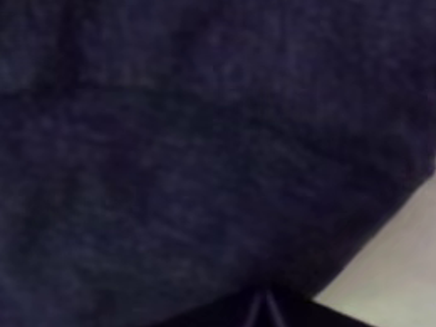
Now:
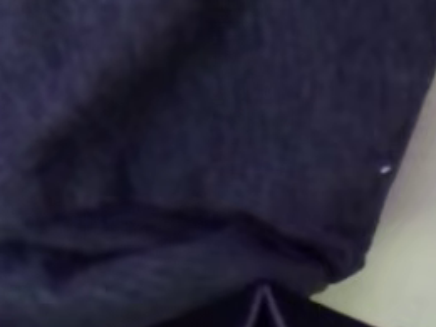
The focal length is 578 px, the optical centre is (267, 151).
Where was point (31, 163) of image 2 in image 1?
out of view
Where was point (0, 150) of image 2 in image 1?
out of view
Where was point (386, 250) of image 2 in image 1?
out of view
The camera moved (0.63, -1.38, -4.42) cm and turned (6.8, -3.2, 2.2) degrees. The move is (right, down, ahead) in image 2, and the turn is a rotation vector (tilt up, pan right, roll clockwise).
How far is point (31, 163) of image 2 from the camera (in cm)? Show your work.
In image 1: out of view, so can't triangulate
Depth ≈ 12.6 cm
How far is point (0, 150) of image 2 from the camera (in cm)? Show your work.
In image 1: out of view, so can't triangulate
Depth ≈ 12.8 cm
